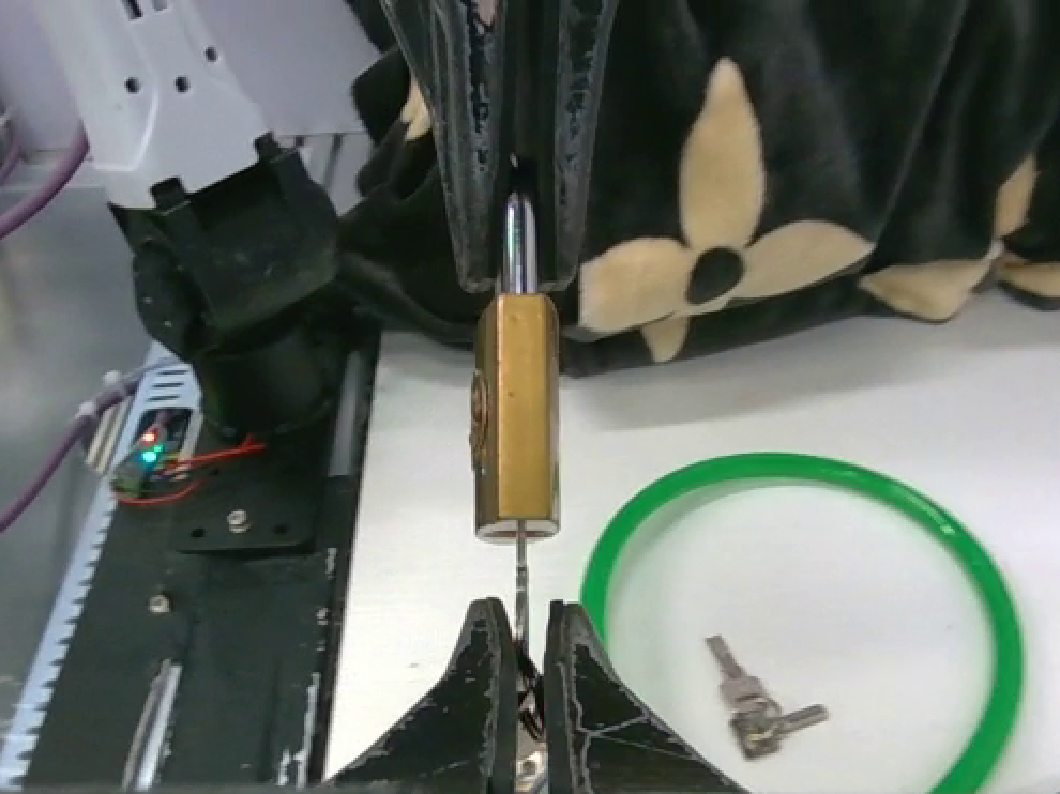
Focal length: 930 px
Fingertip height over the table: 22.0 cm.
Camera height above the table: 34.4 cm.
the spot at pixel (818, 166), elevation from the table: 12.0 cm.
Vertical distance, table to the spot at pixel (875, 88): 14.3 cm.
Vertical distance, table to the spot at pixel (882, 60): 15.3 cm.
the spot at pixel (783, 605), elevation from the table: 0.0 cm.
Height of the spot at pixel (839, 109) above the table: 13.8 cm.
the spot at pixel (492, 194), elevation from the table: 27.4 cm.
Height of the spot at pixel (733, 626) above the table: 0.0 cm.
